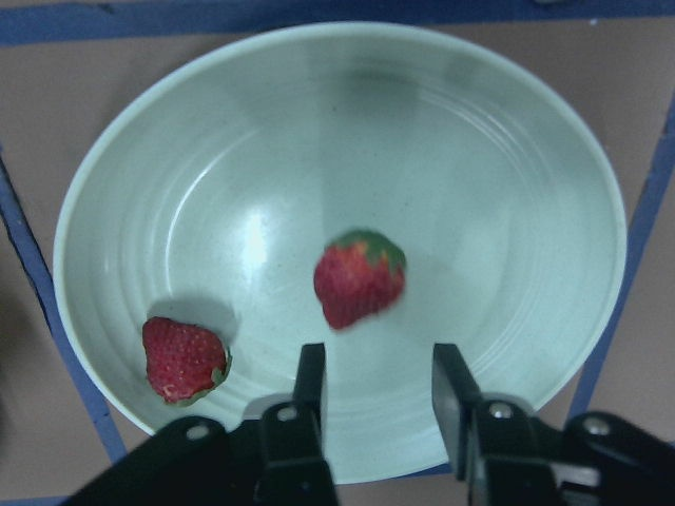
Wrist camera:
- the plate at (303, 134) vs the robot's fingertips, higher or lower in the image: Higher.
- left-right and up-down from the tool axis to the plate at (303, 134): Left: 1.0 inches, then up: 2.9 inches.
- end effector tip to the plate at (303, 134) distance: 3.1 inches.
